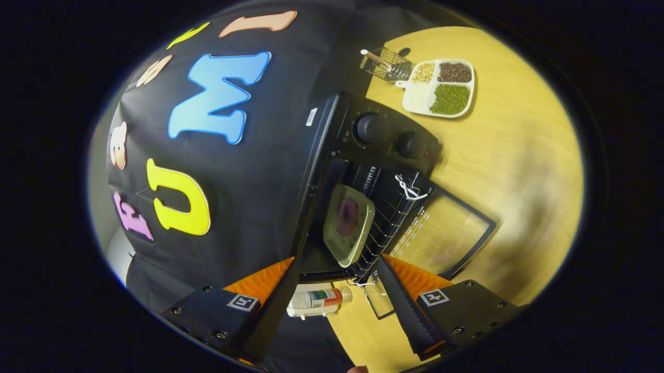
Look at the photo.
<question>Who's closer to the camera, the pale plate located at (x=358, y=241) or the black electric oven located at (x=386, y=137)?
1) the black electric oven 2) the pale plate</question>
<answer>1)</answer>
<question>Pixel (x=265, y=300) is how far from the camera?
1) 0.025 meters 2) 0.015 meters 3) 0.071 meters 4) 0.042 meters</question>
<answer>3)</answer>
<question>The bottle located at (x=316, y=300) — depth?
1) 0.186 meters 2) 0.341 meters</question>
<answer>2)</answer>
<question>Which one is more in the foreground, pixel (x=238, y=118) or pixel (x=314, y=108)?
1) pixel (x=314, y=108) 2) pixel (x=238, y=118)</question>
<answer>1)</answer>
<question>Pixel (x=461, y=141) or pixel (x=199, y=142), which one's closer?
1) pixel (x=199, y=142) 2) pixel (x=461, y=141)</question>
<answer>2)</answer>
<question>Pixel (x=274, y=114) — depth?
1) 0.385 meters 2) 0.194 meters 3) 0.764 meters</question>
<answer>1)</answer>
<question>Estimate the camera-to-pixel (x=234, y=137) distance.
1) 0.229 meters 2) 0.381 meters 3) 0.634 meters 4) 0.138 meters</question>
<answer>2)</answer>
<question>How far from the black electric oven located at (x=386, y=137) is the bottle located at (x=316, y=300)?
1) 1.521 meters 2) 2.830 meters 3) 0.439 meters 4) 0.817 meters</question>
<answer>3)</answer>
